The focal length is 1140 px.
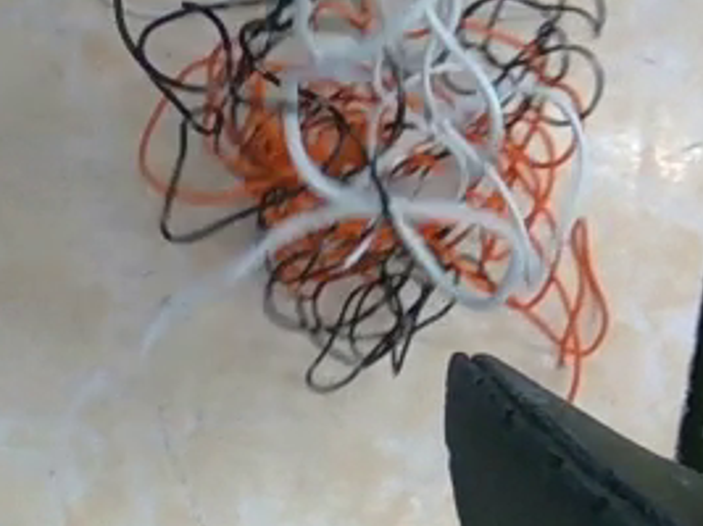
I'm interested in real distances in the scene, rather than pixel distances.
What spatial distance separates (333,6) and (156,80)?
64 millimetres

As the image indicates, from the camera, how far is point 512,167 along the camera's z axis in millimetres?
379

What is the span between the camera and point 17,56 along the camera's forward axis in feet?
1.173

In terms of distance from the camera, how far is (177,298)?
0.358 m

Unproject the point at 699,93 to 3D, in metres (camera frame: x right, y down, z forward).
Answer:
(0.112, -0.057, 0.401)

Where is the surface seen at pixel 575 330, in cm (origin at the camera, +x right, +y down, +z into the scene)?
(6.9, 2.1, 38.2)

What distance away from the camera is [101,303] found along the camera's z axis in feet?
1.157

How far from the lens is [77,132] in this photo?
35.8cm

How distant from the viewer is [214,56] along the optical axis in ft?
1.214

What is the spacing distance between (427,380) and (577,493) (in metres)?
0.261

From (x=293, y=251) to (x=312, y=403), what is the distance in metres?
0.048

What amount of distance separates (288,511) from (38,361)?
0.297 ft

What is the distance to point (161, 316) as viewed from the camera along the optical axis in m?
0.356

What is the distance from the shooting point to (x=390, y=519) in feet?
1.189

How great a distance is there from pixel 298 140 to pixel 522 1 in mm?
95

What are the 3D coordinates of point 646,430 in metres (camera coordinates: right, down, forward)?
(0.091, 0.053, 0.383)

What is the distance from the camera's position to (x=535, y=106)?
381mm

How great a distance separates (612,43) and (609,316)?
0.092 meters
